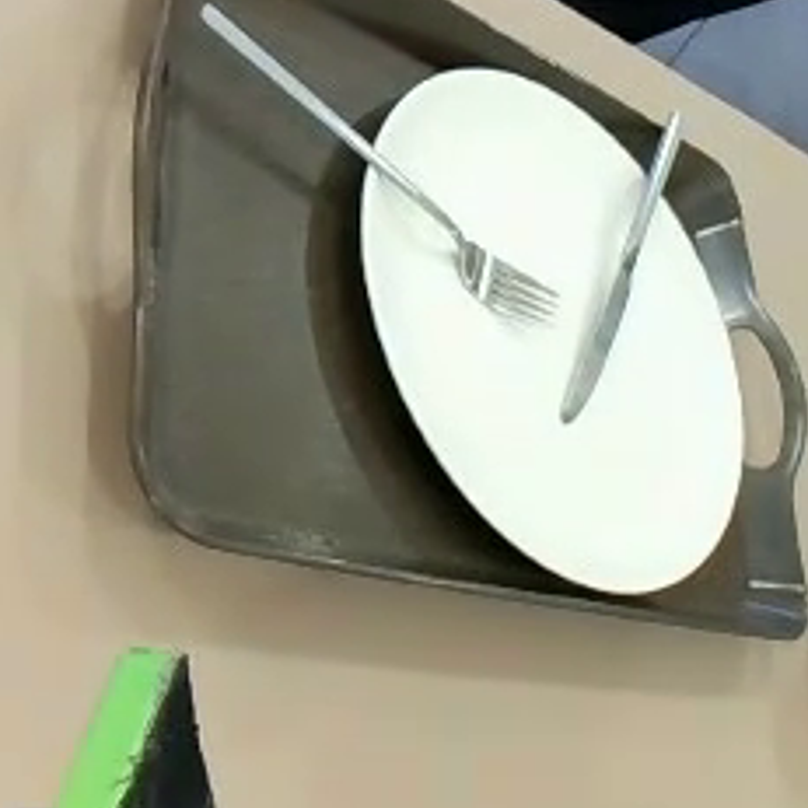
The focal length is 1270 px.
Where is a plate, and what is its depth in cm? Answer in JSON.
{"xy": [617, 498], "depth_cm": 56.6}
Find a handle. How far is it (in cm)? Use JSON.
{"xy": [250, 50], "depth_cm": 48.4}
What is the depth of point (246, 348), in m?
0.46
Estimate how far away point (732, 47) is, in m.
3.07
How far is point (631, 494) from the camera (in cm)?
57.6
